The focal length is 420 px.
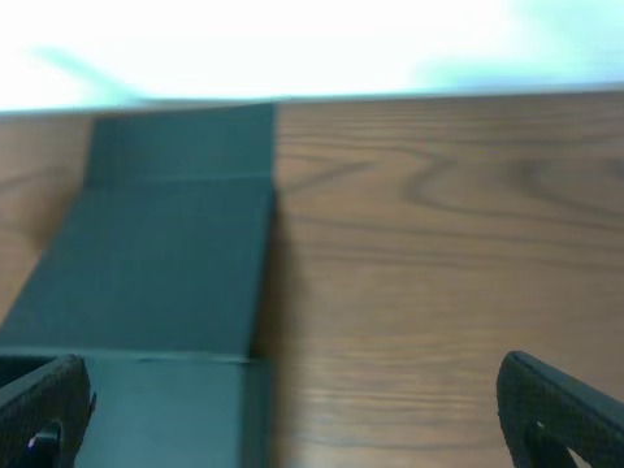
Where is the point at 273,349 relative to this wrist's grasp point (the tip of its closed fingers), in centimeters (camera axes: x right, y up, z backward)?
(-2.8, -6.4, -26.4)

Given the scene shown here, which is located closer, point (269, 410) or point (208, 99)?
point (269, 410)

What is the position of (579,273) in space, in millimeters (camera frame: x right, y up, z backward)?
(213, -32, -349)

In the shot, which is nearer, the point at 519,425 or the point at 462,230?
the point at 519,425

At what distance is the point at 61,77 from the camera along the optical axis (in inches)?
16.27

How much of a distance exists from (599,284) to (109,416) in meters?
0.42

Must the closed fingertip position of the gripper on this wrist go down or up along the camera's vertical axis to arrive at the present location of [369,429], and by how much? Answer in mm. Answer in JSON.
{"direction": "down", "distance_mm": 120}

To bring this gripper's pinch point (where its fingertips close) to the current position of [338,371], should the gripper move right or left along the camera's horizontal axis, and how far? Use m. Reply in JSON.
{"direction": "right", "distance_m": 0.027}

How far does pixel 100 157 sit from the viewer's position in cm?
42.3

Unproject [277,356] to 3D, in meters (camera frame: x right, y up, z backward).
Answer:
(-0.030, -0.104, -0.357)

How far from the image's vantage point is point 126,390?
362mm

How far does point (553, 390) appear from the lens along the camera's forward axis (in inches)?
3.01

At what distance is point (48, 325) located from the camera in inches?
12.12

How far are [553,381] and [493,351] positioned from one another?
0.29 m

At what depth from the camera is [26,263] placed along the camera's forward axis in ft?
1.32

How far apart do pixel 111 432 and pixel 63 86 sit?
34.7 cm

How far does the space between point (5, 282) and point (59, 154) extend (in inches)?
5.61

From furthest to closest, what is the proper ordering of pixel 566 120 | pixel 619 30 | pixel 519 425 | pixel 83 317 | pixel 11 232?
pixel 11 232
pixel 566 120
pixel 619 30
pixel 83 317
pixel 519 425

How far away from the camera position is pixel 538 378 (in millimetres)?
81

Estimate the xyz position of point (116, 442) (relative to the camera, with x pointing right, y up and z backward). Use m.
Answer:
(-0.169, -0.180, -0.352)

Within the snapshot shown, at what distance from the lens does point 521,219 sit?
365 mm

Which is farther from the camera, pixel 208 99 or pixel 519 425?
pixel 208 99

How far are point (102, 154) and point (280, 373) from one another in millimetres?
286

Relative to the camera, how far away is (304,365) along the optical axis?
0.35 metres

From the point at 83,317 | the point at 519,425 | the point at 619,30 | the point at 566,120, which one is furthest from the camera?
the point at 566,120

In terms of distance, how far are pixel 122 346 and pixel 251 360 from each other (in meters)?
0.09

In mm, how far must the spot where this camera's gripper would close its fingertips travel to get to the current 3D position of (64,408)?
48
